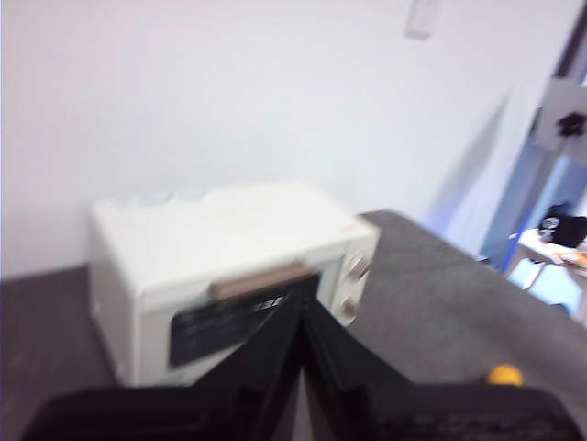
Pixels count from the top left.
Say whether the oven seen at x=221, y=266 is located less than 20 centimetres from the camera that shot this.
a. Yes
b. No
b
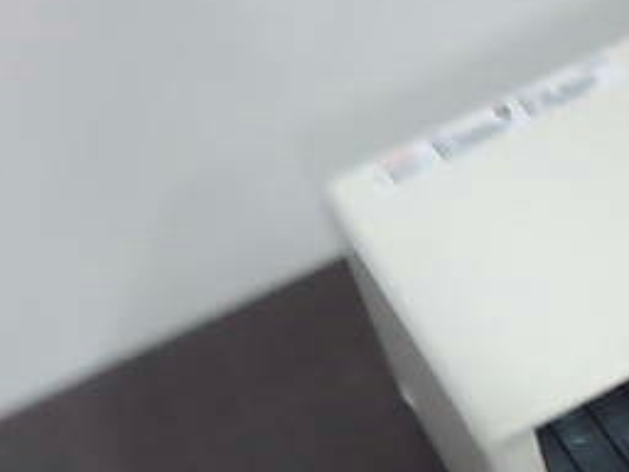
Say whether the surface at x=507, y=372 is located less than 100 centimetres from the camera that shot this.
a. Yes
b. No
a
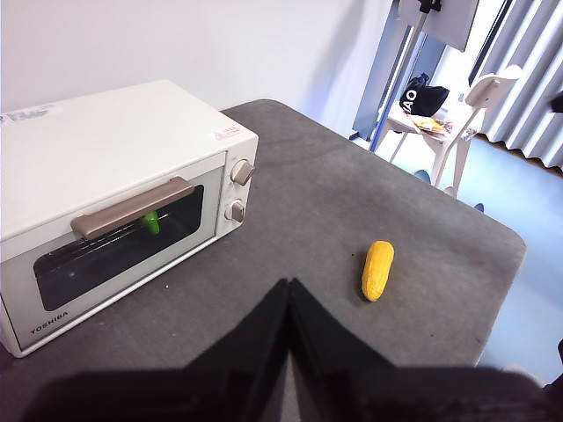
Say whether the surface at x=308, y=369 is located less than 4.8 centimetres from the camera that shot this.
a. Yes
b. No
b
